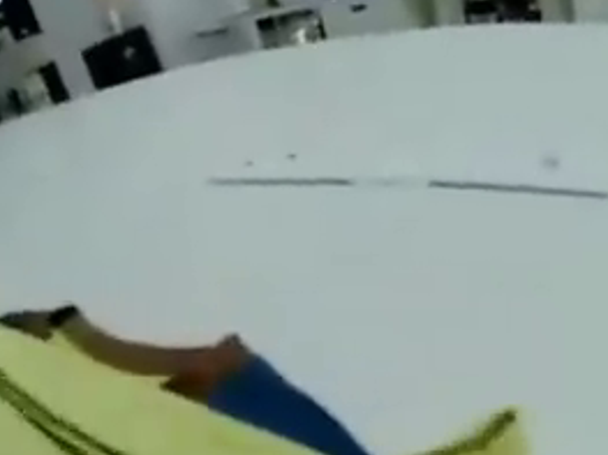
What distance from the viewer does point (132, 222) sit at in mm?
355

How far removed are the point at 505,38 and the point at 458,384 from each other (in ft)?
2.035

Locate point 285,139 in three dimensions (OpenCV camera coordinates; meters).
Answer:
(-0.015, -0.079, 0.433)

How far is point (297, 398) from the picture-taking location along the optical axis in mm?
168

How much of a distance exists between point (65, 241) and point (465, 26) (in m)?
0.706

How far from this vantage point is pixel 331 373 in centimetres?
18.5

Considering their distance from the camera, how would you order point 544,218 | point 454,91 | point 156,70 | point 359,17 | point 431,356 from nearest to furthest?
point 431,356 < point 544,218 < point 454,91 < point 359,17 < point 156,70

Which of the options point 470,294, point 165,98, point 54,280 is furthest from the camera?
point 165,98

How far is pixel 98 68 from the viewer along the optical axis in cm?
244.7

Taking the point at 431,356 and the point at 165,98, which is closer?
the point at 431,356

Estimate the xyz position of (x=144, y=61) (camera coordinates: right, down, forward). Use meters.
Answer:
(-0.828, -0.925, 2.445)

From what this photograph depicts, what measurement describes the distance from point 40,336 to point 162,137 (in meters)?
0.364

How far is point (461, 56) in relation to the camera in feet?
1.874

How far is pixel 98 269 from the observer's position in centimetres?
30.4

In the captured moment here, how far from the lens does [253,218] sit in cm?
31.5

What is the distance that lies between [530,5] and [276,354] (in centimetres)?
474.9

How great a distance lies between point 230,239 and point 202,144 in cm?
21.5

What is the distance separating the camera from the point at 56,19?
2.720m

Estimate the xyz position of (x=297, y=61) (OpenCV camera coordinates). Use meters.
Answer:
(-0.003, -0.270, 0.763)

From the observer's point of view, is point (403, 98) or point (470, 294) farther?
point (403, 98)

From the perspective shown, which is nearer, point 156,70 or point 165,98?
point 165,98

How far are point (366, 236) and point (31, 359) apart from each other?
0.619 ft

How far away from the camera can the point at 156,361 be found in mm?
201
